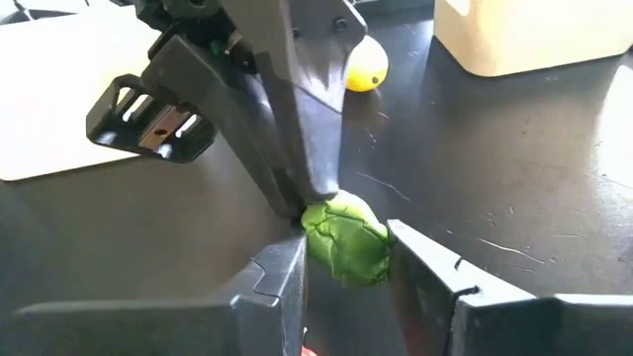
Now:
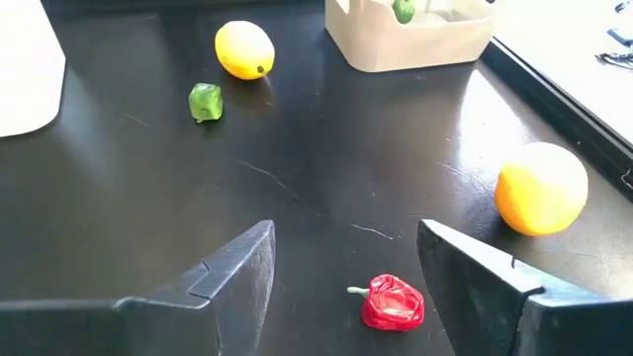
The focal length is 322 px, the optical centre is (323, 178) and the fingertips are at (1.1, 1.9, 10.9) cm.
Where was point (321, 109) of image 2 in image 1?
[438, 118]
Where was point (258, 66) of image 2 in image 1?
[373, 77]
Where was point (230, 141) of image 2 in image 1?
[349, 154]
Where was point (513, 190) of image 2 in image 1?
out of view
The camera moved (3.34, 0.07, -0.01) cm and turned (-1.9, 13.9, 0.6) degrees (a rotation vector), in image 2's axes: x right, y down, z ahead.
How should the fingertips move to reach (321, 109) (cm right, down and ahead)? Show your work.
In image 1: (438, 118)
Lens distortion: small
With the camera's turn undone = (438, 118) rotated by (1.9, -13.9, -0.6) degrees = (355, 110)
Disparity in x = 355 - 321 = 34 px
Pixels from centre = 355 - 323 = 32 px
Depth = (focal length * move right - pixels from centre * move ahead) / disparity = (322 * 3.34 - 32 * (-0.01)) / 34 = (1075.48 - (-0.32)) / 34 = 1075.8 / 34 = 31.6 cm
Right of the camera = (x - centre x) * depth / focal length = (321 - 323) * 31.6 / 322 = -0.2 cm
Down from the camera = (y - centre y) * depth / focal length = (109 - 178) * 31.6 / 322 = -6.8 cm
From the fingertips = (right, down, depth) - fingertips = (-0.2, -6.8, 31.6) - (1.1, 1.9, 10.9) = (-1.3, -8.7, 20.7) cm
Between the fingers? no
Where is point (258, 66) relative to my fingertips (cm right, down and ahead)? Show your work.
In image 1: (373, 77)
Lens distortion: small
With the camera's turn undone = (373, 77) rotated by (1.9, -13.9, -0.6) degrees = (293, 66)
Disparity in x = 293 - 258 = 35 px
Pixels from centre = 293 - 323 = -30 px
Depth = (focal length * move right - pixels from centre * move ahead) / disparity = (322 * 3.34 - (-30) * (-0.01)) / 35 = (1075.48 - 0.3) / 35 = 1075.18 / 35 = 30.7 cm
Right of the camera = (x - centre x) * depth / focal length = (258 - 323) * 30.7 / 322 = -6.2 cm
Down from the camera = (y - centre y) * depth / focal length = (66 - 178) * 30.7 / 322 = -10.7 cm
From the fingertips = (right, down, depth) - fingertips = (-6.2, -10.7, 30.7) - (1.1, 1.9, 10.9) = (-7.3, -12.6, 19.8) cm
Between the fingers? no
